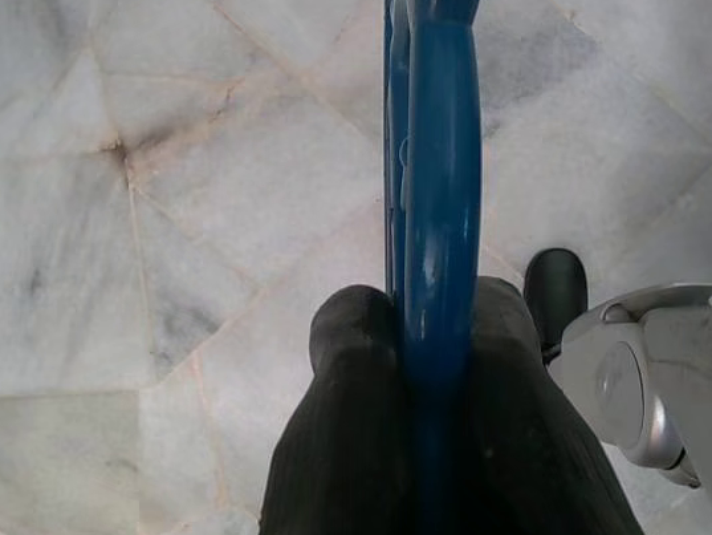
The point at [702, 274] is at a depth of 23 inches.
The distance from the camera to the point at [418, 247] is 3 inches.
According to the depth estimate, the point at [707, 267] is 23 inches from the camera.
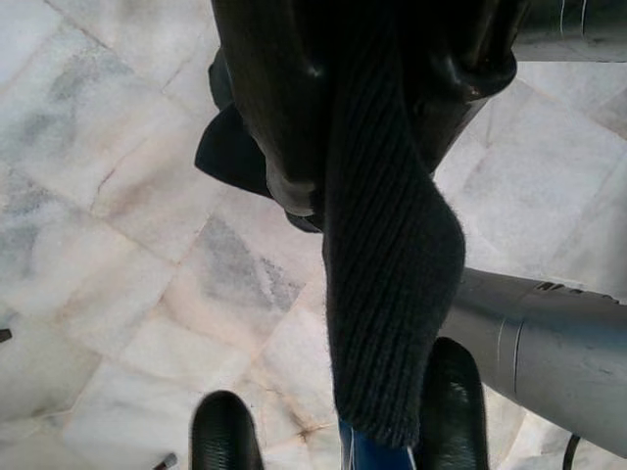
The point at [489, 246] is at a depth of 33 inches.
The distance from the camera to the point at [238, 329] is 33 inches.
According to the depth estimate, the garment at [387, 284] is 2 inches from the camera.
